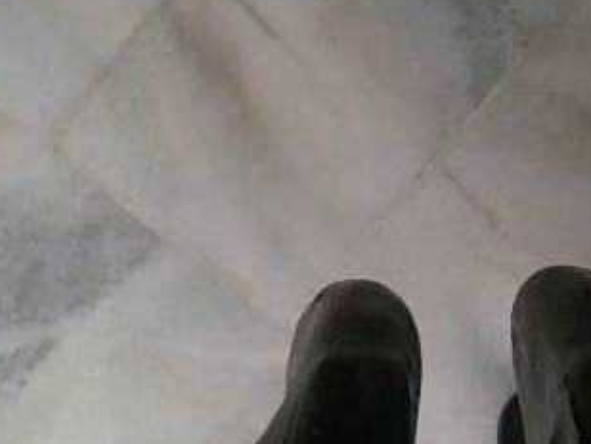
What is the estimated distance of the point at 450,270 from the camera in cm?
65.6

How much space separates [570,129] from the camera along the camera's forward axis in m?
0.65

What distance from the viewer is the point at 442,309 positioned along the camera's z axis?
2.136 ft

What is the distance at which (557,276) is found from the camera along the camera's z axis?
99 millimetres

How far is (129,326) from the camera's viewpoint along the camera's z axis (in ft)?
2.34

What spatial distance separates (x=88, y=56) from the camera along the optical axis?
0.75 meters

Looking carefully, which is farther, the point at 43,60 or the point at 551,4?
the point at 43,60

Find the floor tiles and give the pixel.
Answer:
(62, 222)

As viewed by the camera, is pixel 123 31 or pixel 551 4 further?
pixel 123 31

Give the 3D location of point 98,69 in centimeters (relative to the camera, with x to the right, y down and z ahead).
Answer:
(-17.5, -13.6, 74.6)

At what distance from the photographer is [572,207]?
2.118 feet

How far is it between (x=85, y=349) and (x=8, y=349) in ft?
0.24

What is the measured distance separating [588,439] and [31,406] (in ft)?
2.38

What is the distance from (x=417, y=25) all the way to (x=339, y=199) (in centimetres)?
17.0

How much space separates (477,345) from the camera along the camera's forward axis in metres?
0.64

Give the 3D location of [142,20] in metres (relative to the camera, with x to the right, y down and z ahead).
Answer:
(-0.136, -0.183, 0.750)

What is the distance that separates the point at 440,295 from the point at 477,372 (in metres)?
0.07
